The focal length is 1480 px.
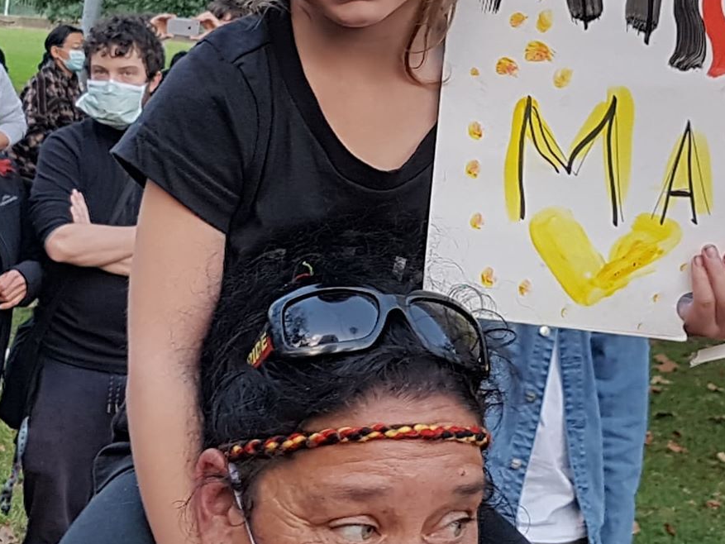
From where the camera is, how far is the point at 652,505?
9.10 m

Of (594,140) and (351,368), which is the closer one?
(351,368)

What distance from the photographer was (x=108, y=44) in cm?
545

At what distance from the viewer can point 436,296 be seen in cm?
194

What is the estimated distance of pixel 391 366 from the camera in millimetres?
1835

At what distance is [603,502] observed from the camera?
3306 mm

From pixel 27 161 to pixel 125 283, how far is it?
5.40 ft

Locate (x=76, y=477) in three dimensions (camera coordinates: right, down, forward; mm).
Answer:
(-938, 672, 5029)

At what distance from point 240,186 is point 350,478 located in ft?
1.60

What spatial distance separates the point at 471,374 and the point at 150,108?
60cm

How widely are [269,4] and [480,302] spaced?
0.54m

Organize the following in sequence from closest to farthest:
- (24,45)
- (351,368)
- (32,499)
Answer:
1. (351,368)
2. (32,499)
3. (24,45)

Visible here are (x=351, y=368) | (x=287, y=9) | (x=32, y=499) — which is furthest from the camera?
(x=32, y=499)

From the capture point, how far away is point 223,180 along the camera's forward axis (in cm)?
205

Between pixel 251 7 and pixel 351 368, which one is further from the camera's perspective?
pixel 251 7

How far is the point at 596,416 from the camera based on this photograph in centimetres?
330

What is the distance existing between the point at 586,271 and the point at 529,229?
0.11 metres

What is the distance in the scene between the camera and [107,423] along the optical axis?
5.12 m

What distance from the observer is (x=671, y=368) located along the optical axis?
43.4ft

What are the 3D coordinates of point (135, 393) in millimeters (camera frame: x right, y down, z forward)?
(-299, 160, 2002)

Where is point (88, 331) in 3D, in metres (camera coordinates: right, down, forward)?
(-0.92, 0.20, 5.12)

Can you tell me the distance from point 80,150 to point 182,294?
3564 millimetres
